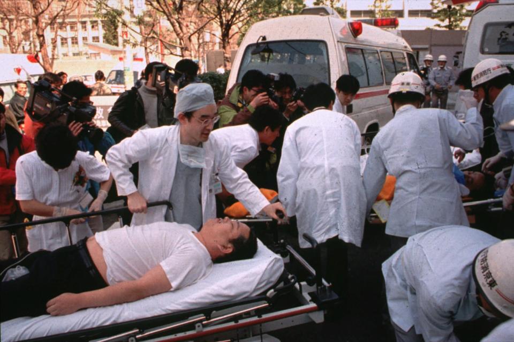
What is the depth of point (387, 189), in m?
4.129
